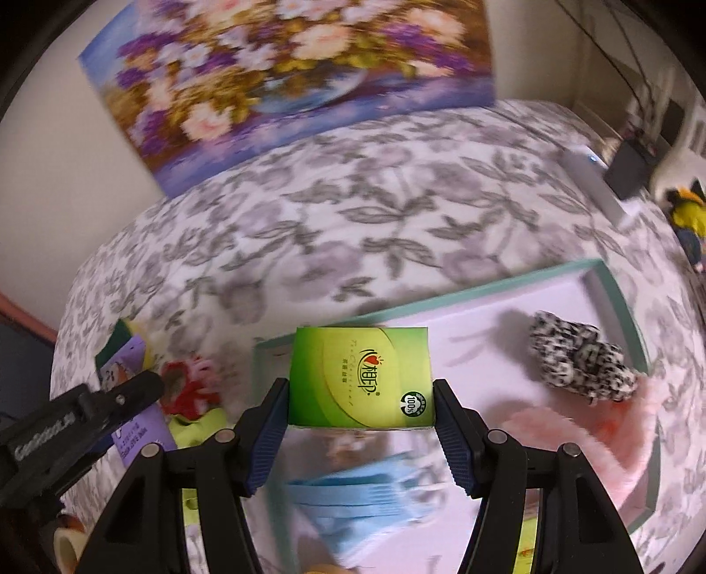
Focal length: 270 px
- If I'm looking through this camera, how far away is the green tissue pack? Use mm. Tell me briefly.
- Around 114 mm.
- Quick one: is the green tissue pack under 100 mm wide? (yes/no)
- yes
